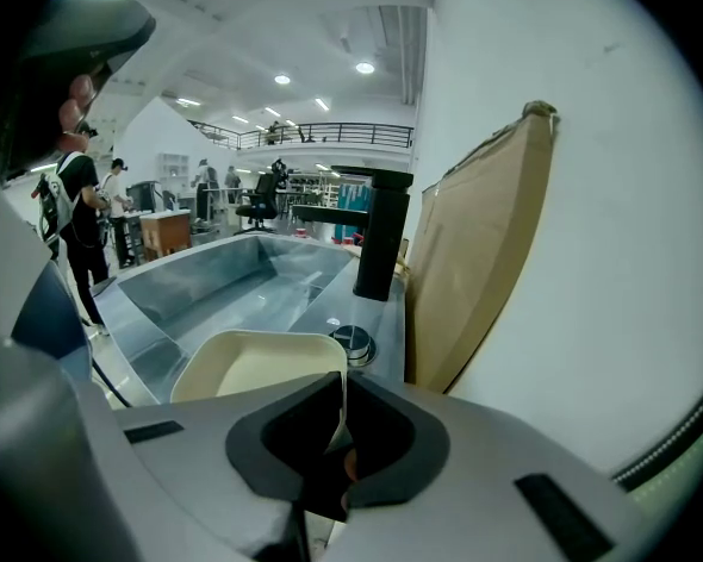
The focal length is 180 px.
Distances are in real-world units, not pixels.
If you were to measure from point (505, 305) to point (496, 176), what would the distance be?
8.3 cm

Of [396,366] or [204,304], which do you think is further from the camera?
[204,304]

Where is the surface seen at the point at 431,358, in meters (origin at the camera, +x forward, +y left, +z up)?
(0.140, -0.069, -0.067)

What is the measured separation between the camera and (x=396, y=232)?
0.217 m

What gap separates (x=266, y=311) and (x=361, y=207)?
98.88 inches

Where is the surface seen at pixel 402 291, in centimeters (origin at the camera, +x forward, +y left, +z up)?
(29.7, -8.6, -1.7)

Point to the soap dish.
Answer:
(263, 364)

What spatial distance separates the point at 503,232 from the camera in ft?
0.260

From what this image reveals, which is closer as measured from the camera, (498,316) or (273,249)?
(498,316)

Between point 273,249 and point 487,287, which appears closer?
point 487,287

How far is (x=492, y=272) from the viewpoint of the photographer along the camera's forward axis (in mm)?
86

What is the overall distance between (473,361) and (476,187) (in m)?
0.137

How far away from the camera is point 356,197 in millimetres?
2458

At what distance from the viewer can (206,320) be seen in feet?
1.029

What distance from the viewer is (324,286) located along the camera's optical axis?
531 mm

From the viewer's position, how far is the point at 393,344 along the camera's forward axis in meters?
0.177

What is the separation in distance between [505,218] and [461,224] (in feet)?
0.255

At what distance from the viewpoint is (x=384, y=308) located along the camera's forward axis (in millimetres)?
237
